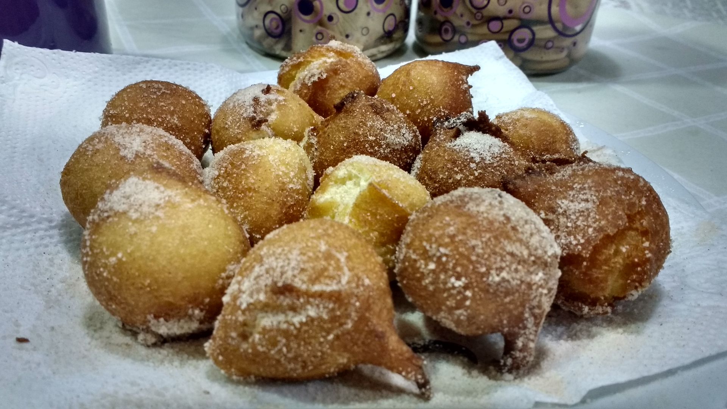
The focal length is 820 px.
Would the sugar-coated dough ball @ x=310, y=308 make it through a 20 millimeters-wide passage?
No
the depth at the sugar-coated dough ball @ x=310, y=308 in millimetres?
189 millimeters
